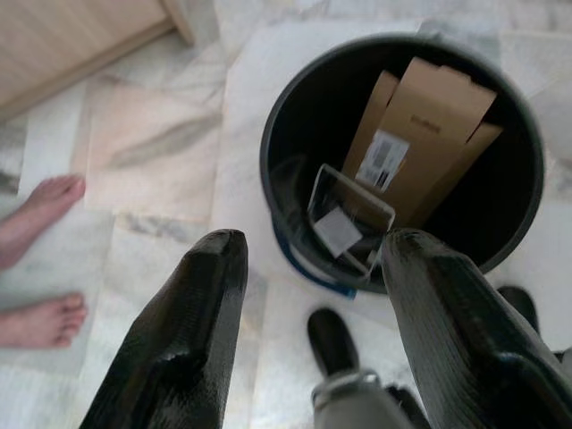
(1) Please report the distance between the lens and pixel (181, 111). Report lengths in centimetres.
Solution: That's 76.1 cm.
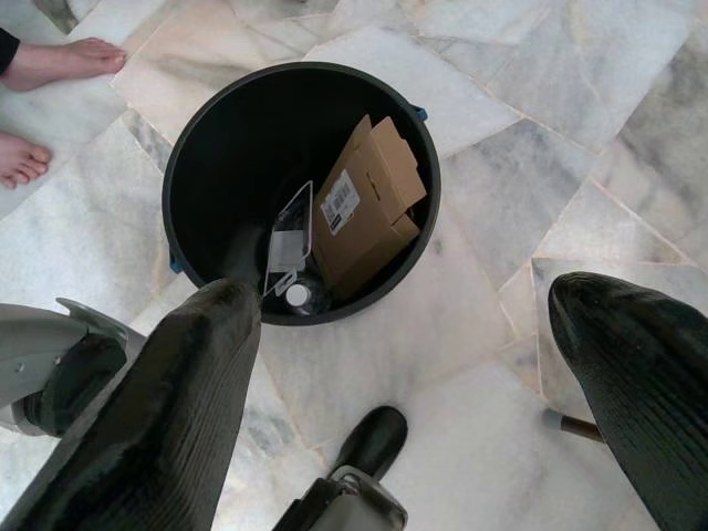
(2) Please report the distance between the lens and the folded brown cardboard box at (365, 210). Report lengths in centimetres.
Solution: That's 55.8 cm.
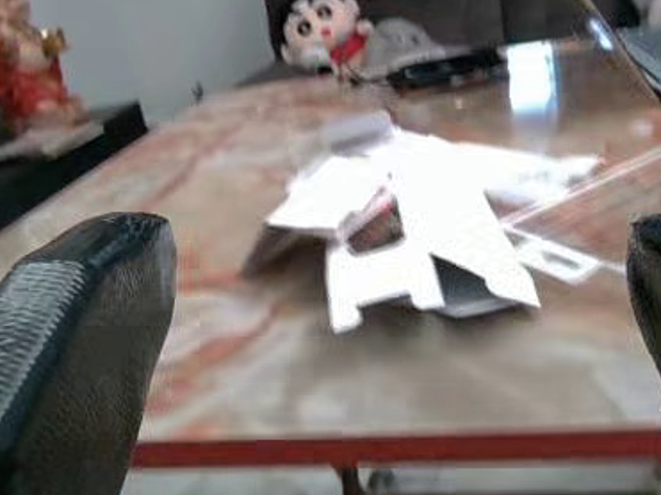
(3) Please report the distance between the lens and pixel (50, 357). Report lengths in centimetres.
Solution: That's 6.4 cm.
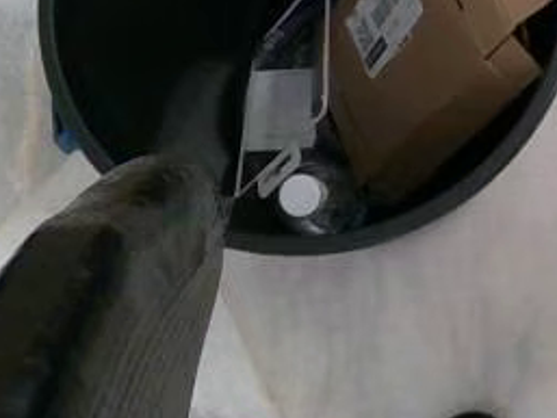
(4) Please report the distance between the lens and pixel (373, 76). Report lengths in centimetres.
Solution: That's 63.5 cm.
